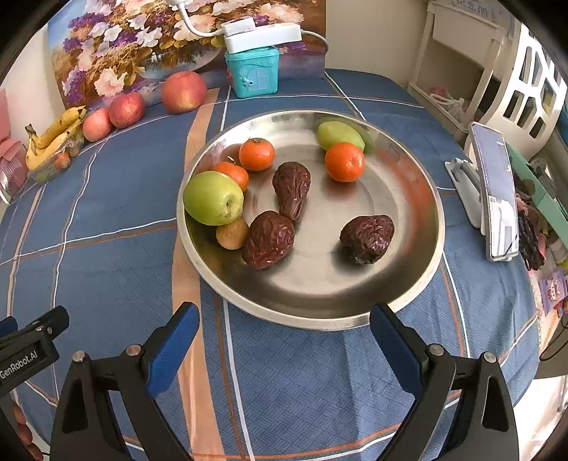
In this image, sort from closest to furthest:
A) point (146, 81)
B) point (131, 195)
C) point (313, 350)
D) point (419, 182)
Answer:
point (313, 350) < point (419, 182) < point (131, 195) < point (146, 81)

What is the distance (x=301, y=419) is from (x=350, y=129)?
10.18 inches

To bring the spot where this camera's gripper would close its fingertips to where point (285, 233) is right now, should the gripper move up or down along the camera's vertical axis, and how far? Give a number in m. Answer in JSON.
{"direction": "up", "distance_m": 0.043}

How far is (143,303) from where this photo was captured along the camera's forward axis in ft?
0.492

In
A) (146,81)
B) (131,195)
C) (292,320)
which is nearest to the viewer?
(292,320)

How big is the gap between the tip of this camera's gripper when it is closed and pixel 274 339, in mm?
33

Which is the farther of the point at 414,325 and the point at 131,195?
the point at 131,195

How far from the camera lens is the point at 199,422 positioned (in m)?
0.108

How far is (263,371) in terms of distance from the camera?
130 mm

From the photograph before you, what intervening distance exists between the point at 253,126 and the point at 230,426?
0.272 metres

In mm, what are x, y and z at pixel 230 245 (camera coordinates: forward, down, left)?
(158, 2, 39)

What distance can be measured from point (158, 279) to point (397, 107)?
431mm

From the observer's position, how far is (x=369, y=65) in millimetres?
358

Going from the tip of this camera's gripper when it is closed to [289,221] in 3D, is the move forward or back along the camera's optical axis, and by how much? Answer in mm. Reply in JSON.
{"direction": "forward", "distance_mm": 27}

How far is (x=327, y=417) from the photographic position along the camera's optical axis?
112 millimetres

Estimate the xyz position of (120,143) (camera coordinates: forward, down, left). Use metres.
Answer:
(0.251, -0.161, 0.261)

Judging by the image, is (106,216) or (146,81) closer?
(106,216)

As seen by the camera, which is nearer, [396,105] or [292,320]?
[292,320]

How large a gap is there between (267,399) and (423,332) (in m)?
0.129

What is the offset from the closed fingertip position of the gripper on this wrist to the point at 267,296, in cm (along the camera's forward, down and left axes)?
(1.2, -0.1, 1.1)

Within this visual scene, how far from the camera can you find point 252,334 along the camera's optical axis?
0.467 ft

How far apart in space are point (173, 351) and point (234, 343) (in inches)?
2.86

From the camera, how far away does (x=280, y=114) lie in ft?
0.694

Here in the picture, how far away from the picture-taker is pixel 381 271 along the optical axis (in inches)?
6.25

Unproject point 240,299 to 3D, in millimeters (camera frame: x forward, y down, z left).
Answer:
(123, 33, 25)

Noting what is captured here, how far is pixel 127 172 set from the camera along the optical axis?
0.218 meters

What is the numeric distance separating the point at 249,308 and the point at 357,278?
8.6cm
